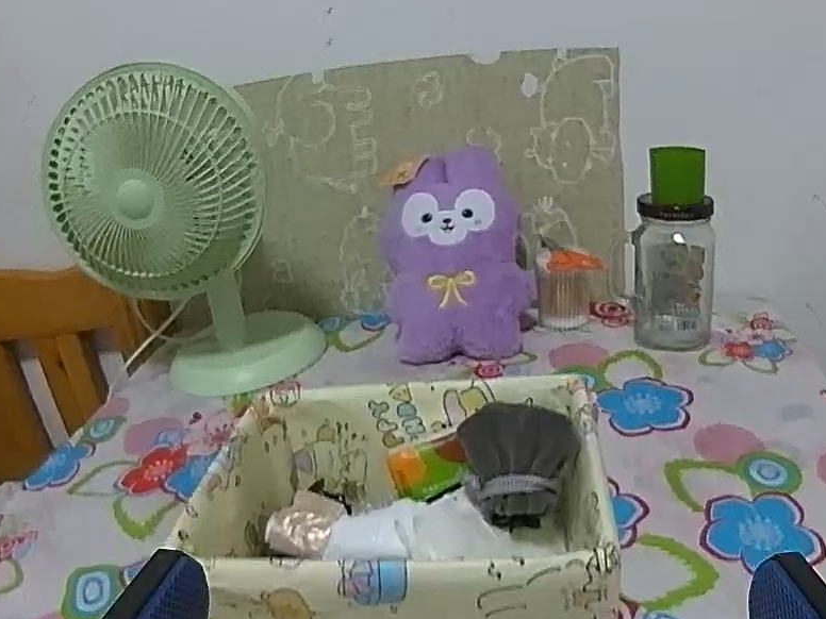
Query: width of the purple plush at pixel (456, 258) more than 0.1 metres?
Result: yes
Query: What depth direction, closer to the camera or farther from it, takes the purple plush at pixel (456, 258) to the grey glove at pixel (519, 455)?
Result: closer
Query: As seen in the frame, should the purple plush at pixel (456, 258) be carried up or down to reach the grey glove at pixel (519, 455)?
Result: down
